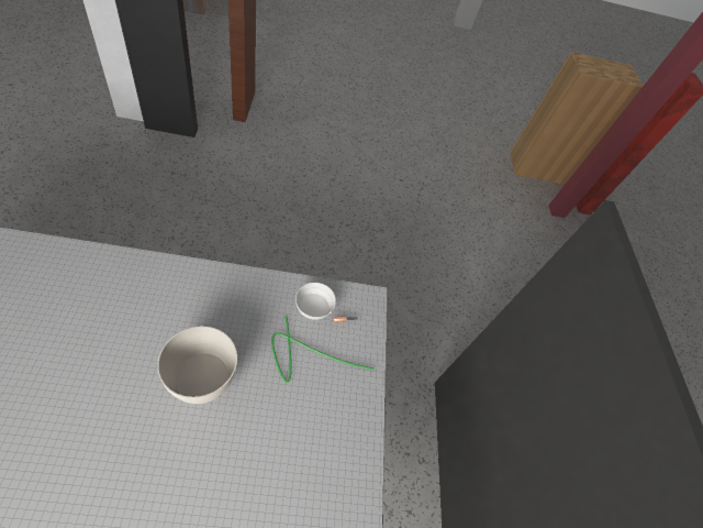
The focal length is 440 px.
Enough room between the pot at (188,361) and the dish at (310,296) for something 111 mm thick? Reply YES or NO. YES
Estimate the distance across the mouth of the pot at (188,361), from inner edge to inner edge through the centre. approximately 148 mm
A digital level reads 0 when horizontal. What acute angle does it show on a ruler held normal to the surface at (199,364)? approximately 90 deg
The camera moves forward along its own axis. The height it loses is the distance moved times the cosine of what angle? approximately 37 deg
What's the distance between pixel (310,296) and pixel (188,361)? approximately 324 mm
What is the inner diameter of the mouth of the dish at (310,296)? approximately 97 mm
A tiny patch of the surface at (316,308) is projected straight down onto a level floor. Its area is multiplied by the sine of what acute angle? approximately 90 deg
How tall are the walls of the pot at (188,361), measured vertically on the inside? approximately 94 mm
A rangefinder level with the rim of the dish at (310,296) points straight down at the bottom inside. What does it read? approximately 33 mm
